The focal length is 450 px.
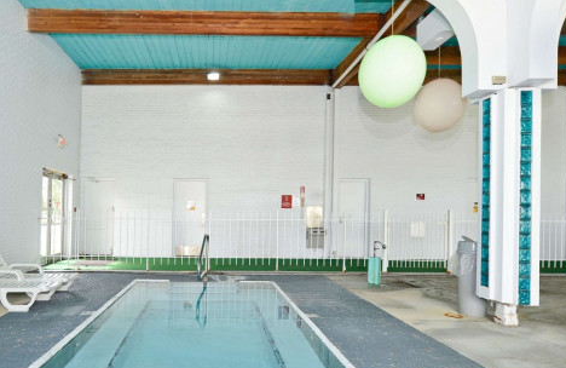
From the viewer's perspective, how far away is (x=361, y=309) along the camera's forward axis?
18.9 feet

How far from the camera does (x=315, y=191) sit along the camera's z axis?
12.0 meters

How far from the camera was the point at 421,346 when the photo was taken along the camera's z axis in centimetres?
418

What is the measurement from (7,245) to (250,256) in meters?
5.82

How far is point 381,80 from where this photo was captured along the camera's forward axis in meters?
5.03

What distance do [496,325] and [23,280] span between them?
569cm

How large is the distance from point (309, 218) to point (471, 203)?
165 inches

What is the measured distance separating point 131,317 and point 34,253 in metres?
4.28

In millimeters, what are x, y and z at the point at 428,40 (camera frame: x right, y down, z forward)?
(2242, -2216, 7726)

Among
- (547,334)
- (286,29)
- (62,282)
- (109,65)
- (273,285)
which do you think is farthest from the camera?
(109,65)

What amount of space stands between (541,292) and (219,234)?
703 cm

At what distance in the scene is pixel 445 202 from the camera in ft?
40.6

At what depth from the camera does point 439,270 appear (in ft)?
33.3

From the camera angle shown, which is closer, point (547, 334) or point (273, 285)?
point (547, 334)

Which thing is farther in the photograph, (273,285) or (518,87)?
(273,285)

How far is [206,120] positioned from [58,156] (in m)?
3.77

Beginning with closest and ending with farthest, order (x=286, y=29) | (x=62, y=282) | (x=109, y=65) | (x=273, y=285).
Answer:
(x=62, y=282), (x=273, y=285), (x=286, y=29), (x=109, y=65)

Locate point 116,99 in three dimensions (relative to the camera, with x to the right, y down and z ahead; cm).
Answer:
(-434, -215, 1156)

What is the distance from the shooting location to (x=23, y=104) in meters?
7.99

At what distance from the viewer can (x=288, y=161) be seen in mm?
11974

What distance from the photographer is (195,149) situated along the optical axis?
11688mm

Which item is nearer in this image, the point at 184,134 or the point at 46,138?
the point at 46,138

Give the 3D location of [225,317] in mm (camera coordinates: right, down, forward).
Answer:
(-734, 1691, 5527)
